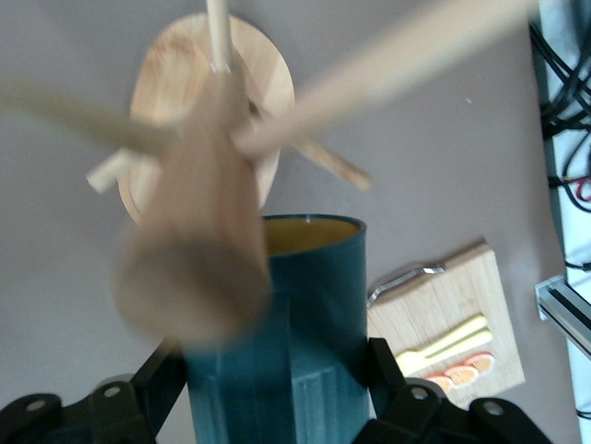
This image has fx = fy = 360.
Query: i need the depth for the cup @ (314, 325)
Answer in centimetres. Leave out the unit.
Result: 11.5
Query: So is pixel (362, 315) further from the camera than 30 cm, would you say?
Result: No.
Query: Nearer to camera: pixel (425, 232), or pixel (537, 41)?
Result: pixel (537, 41)
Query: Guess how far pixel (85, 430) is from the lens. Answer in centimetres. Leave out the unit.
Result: 10.1
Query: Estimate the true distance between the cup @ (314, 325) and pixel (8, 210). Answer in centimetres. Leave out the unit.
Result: 35.9
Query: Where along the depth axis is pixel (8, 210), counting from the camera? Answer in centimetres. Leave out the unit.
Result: 33.6
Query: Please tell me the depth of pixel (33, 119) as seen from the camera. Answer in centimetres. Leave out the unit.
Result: 30.0
